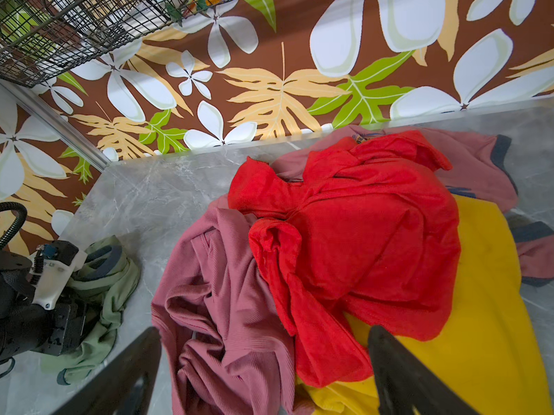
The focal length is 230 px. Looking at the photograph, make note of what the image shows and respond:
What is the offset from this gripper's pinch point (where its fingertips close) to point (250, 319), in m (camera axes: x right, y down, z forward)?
(-0.021, 0.058, 0.146)

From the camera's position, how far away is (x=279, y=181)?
389 millimetres

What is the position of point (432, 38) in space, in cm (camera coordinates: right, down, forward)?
(22.9, -23.6, 36.1)

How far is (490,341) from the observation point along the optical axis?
0.748 ft

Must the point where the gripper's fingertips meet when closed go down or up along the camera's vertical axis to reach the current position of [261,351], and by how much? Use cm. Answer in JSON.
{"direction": "down", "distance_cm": 7.7}

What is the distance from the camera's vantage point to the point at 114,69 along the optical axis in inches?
19.16

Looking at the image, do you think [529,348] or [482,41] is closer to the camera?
[529,348]

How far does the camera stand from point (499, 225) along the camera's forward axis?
0.869 ft

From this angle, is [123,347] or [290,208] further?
[123,347]

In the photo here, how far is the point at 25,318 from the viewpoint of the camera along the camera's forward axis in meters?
0.280

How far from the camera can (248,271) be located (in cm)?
27.3

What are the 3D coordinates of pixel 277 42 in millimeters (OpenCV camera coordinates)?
(0, -263, 396)

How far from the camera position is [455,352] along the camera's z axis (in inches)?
9.08

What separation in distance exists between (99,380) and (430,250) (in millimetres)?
281

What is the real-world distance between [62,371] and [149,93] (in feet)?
1.742

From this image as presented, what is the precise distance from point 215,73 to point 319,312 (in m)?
0.449

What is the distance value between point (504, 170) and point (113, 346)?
0.644m

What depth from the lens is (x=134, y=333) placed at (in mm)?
379

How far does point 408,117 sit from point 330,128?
0.145 meters

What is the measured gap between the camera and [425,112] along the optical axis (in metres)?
0.455

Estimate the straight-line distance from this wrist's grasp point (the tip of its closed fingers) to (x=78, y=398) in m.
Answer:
0.058

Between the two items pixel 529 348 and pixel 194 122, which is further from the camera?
pixel 194 122

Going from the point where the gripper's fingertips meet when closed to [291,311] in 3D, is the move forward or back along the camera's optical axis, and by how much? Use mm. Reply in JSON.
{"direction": "forward", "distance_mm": 132}

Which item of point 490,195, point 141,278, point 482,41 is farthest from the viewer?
point 141,278

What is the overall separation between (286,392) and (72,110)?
2.640ft

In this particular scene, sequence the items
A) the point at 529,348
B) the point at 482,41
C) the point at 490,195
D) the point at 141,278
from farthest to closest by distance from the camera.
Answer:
the point at 141,278 > the point at 482,41 > the point at 490,195 > the point at 529,348

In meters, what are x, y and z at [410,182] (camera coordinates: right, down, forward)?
(0.130, -0.023, 0.238)
